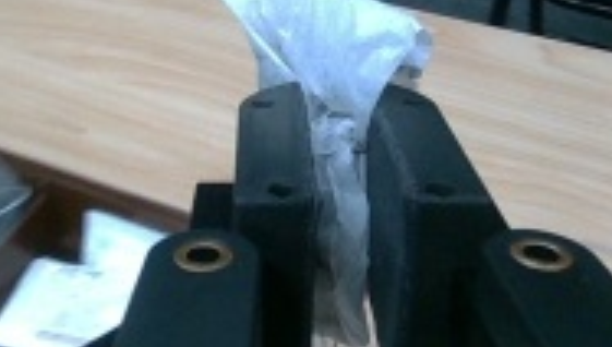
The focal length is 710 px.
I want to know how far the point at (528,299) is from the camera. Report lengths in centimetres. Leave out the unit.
7
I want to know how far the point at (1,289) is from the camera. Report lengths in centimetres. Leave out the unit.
29
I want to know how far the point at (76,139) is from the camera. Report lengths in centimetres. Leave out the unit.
40
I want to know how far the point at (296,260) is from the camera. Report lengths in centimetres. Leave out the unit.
8
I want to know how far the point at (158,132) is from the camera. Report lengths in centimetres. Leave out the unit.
41
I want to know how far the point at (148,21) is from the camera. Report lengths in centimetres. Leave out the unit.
49
